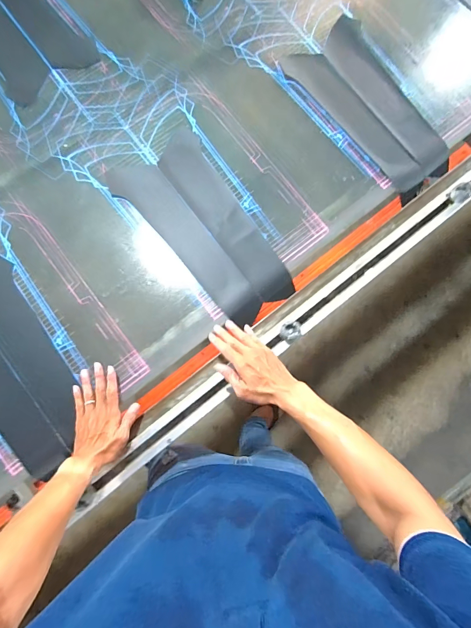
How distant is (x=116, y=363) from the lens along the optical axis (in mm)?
673

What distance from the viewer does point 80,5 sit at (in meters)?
0.785

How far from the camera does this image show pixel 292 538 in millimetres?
331

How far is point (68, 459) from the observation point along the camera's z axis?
56.5cm

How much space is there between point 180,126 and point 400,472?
798 mm

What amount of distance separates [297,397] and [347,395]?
1079 mm

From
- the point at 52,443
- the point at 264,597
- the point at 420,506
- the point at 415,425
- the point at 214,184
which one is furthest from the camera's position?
the point at 415,425

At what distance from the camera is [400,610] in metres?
0.244

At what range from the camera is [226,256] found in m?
0.714

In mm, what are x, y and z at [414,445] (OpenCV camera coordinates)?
(809, 598, 1458)

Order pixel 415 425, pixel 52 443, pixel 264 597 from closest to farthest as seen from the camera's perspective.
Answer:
pixel 264 597, pixel 52 443, pixel 415 425

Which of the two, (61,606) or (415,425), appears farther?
(415,425)

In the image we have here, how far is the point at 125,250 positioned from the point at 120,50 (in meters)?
0.500

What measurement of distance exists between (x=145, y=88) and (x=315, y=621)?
957 mm

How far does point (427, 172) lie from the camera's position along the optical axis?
30.89 inches

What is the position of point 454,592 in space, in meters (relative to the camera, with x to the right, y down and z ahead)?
(0.177, 0.225, 0.260)

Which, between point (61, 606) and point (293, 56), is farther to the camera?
point (293, 56)

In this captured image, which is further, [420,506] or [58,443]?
[58,443]

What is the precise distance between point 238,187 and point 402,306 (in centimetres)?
114.5

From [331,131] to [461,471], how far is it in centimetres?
138.0

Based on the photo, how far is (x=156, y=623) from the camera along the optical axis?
237 millimetres

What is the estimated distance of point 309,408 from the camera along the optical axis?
0.503 m

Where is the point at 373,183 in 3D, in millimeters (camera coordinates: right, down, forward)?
(322, -305, 750)
